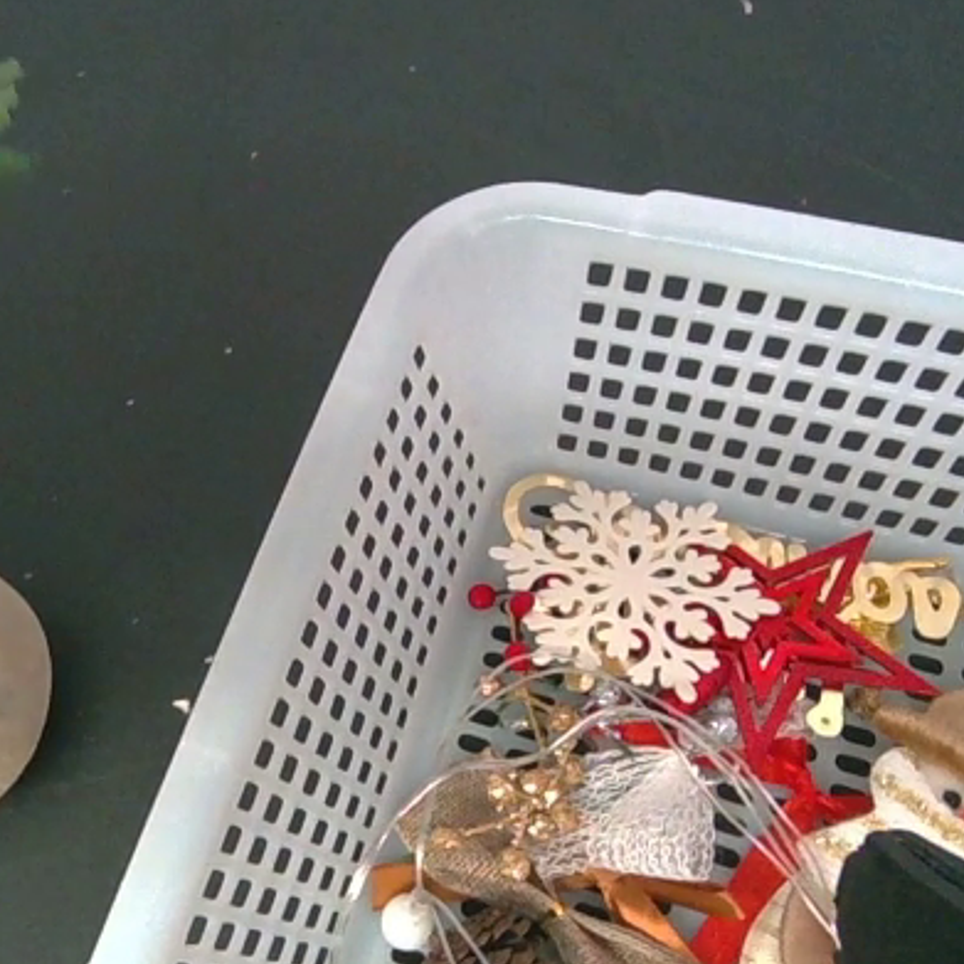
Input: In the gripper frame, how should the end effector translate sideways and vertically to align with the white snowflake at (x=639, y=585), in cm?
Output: To line the gripper up with the white snowflake at (x=639, y=585) in its own frame, it should move 8.0 centimeters to the right and 7.0 centimeters down.
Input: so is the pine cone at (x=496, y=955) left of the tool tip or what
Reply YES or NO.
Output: NO
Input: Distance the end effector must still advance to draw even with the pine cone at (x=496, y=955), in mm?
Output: Around 110 millimeters to go.
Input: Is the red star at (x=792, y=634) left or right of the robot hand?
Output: My answer: right.
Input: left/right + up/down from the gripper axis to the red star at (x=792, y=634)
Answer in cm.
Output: Aligning the claw with the red star at (x=792, y=634) in the end effector's frame takes 12.4 centimeters to the right and 7.8 centimeters down.
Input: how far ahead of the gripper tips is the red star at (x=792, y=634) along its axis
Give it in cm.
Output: 18.1 centimeters from the fingertips.
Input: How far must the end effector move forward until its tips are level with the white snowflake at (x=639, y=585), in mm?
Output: Looks like 196 millimeters.
